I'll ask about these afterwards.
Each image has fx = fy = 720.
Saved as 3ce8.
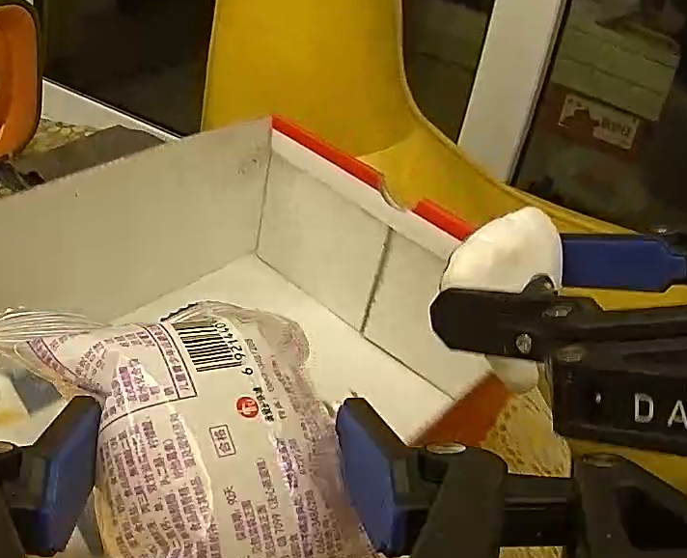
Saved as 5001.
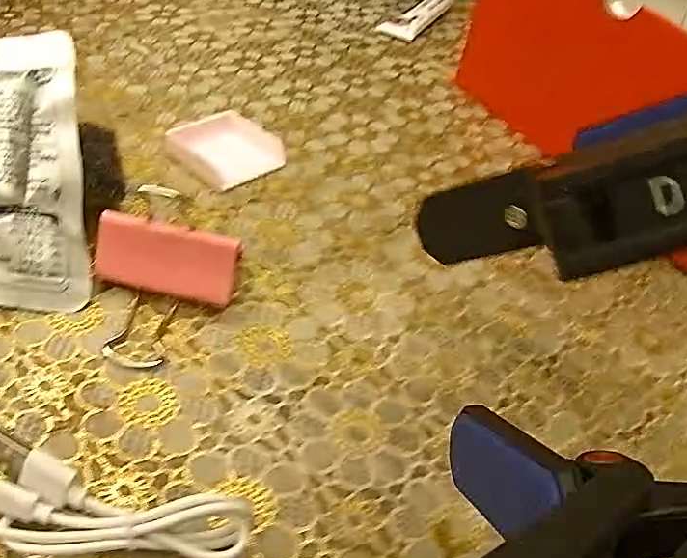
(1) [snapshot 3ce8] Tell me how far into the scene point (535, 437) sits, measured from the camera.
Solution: 41.3 centimeters
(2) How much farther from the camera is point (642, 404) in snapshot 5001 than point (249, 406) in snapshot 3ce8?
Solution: 13.4 centimeters
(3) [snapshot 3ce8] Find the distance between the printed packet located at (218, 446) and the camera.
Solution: 12.8 centimeters
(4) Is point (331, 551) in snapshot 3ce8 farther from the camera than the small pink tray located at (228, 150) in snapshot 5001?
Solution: no
